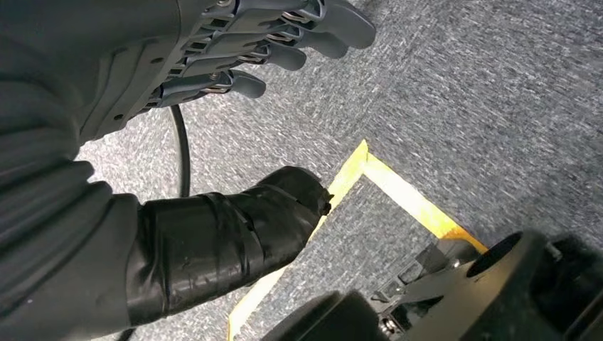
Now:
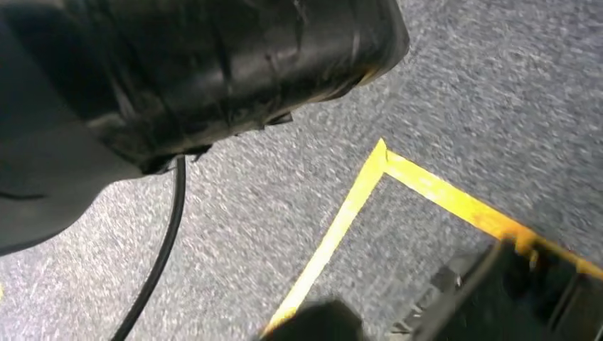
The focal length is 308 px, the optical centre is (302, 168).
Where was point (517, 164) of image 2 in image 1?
[489, 186]
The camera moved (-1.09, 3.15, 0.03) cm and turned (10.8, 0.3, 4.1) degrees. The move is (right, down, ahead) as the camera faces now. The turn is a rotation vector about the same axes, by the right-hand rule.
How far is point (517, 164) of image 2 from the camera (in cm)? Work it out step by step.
Match in image 1: (489, 186)
Lens distortion: small
With the camera's turn undone = (489, 186) rotated by (-10.8, -0.3, -4.1) degrees = (494, 232)
Shift in y = 232 - 164 = 68 px
Pixels from centre = 232 - 168 = 64 px
Depth = (focal length * move down - pixels from centre * move ahead) / shift = (308 * 3.15 - 64 * 0.03) / 68 = (970.2 - 1.92) / 68 = 968.28 / 68 = 14.2 cm
